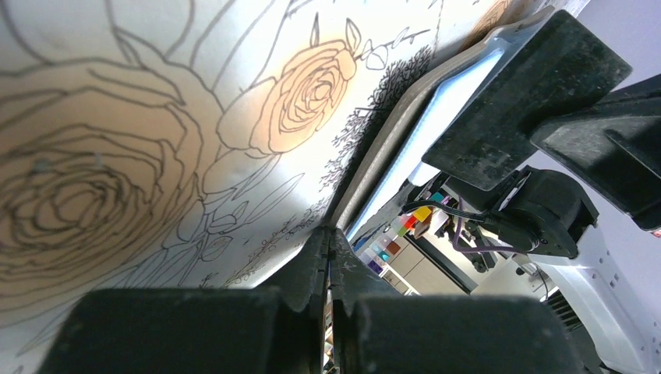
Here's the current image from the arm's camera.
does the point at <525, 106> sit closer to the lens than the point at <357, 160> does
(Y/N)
N.
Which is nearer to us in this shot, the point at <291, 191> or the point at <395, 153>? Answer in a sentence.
That's the point at <291, 191>.
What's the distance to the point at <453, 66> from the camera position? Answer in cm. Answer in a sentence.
It's about 11.0 cm away.
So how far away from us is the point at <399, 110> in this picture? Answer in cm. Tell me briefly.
Approximately 10.2 cm.
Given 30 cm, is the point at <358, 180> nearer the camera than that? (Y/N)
Y.
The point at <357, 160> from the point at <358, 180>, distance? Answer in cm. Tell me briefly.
Roughly 0.7 cm.
